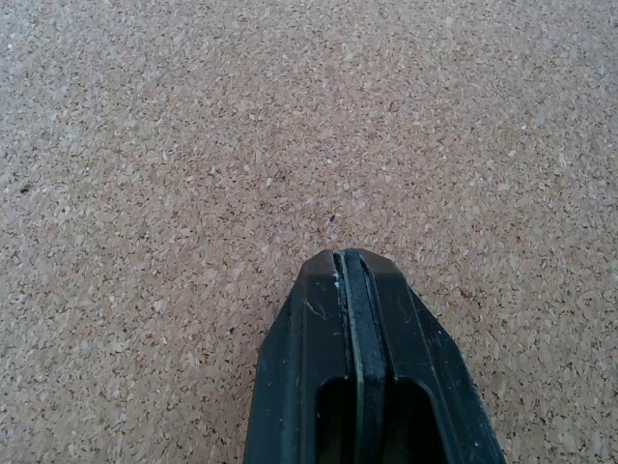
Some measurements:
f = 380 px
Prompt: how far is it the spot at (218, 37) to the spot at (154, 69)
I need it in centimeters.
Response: about 2.6 cm

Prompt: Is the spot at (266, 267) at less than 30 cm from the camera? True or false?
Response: true

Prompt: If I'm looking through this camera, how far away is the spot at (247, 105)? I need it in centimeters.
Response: about 12.7 cm

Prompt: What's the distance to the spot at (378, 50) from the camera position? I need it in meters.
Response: about 0.138 m

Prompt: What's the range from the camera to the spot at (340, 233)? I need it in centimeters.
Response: about 11.1 cm

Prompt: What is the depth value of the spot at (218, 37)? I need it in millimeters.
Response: about 138 mm

